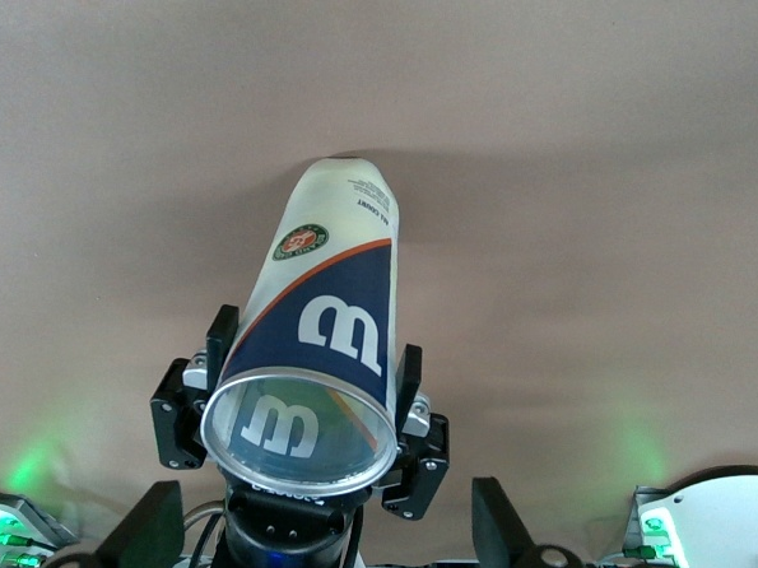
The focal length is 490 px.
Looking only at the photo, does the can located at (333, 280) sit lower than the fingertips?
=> No.
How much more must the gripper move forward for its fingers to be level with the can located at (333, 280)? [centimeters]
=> Moving straight along its axis, the tool tip reaches the level of the can located at (333, 280) after 5.5 cm.
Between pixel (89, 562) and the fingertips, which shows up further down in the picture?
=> In the picture, pixel (89, 562) appears further down.
